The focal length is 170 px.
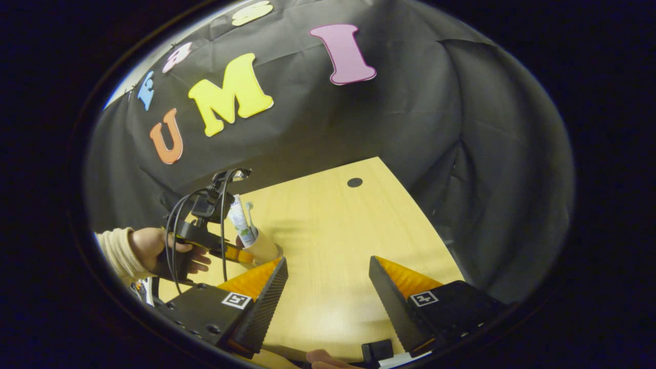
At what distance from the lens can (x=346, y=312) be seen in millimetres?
236

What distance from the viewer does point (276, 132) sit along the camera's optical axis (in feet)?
1.916

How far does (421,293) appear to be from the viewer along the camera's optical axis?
2.61 inches

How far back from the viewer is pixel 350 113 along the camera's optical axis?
54.6 centimetres

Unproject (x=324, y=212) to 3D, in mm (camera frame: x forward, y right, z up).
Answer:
(508, -14, -81)

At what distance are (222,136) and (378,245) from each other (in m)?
0.758

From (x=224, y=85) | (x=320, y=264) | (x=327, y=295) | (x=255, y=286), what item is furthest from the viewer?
(x=224, y=85)

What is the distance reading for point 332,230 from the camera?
1.436ft

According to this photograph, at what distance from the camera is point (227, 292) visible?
6.7cm

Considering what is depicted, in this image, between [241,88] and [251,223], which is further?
[241,88]

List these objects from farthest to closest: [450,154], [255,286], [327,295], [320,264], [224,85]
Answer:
[450,154] > [224,85] > [320,264] > [327,295] > [255,286]

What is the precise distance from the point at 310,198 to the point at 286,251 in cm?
23.9

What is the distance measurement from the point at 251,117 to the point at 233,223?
1.513ft

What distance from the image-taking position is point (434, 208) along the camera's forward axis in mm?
901

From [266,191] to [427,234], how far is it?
65.5 centimetres

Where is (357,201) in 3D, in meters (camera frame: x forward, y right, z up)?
(0.507, 0.091, -0.044)

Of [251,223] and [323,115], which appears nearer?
[251,223]

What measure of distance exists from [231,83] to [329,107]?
424 millimetres

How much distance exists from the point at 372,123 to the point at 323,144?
216 mm

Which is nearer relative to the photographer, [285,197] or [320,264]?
[320,264]

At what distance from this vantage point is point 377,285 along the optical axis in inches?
4.49

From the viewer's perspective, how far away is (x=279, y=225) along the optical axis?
50.8 cm

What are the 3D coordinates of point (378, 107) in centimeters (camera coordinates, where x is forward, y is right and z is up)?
(53.0, 18.9, 34.7)
